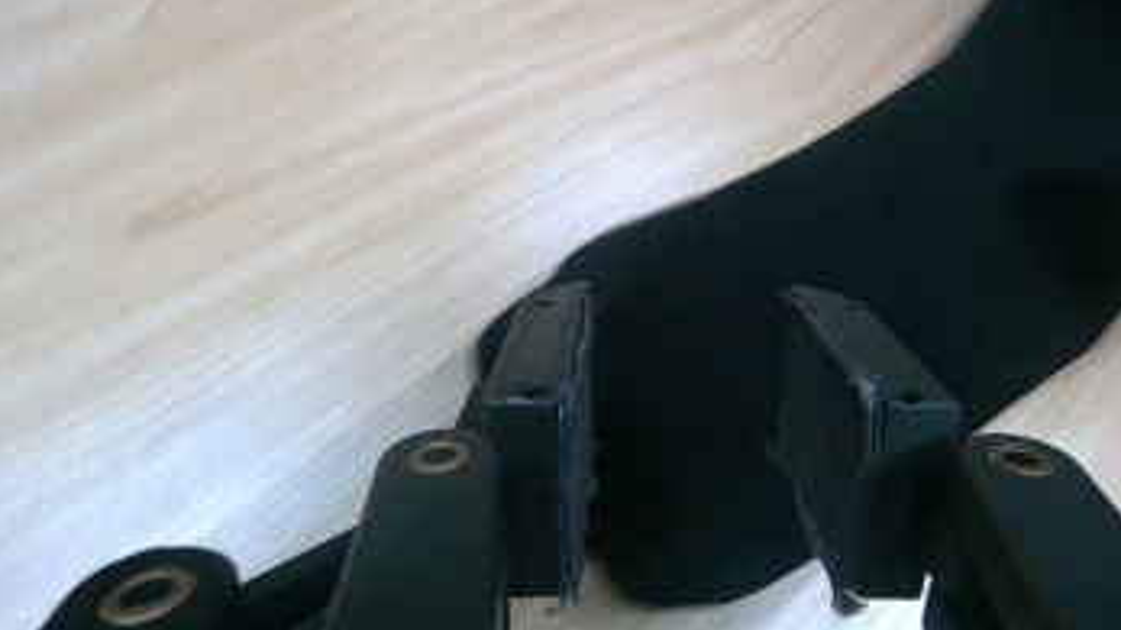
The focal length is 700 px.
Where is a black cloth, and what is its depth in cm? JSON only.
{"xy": [983, 211], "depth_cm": 18.7}
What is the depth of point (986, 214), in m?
0.187
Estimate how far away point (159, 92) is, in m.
0.173
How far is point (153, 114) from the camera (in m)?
0.170
